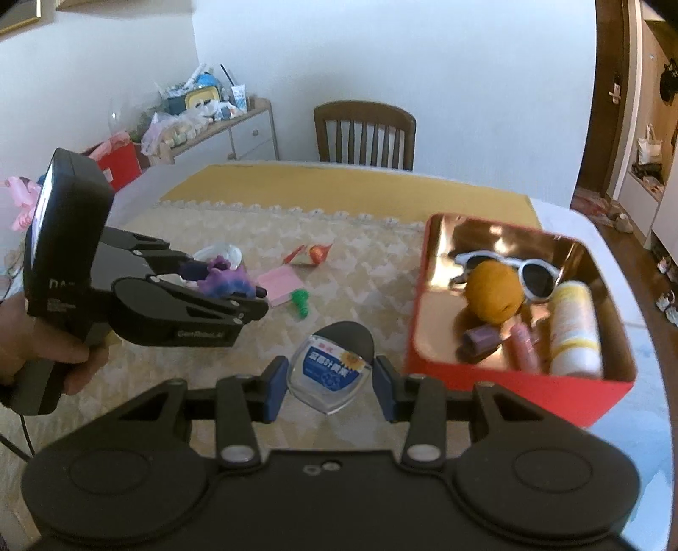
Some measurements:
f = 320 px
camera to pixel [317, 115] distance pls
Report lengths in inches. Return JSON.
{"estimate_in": 43.0}
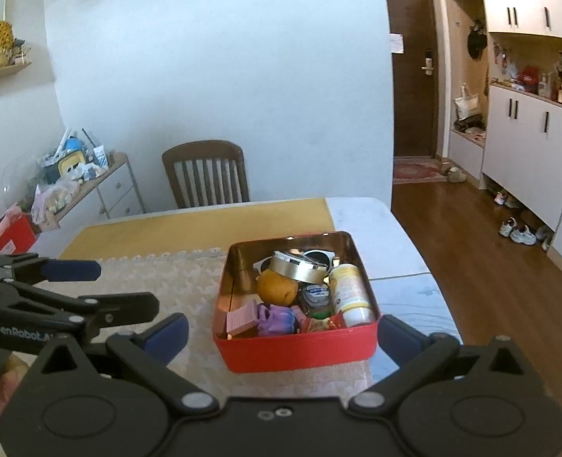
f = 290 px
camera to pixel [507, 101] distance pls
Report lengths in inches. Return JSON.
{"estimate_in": 59.6}
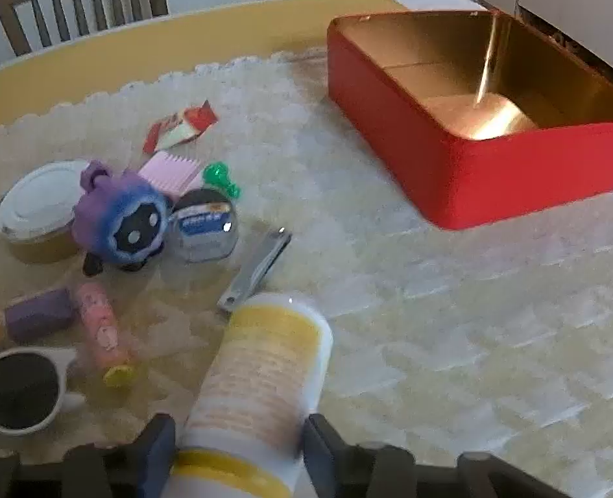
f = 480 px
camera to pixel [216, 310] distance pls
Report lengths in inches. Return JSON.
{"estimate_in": 9.4}
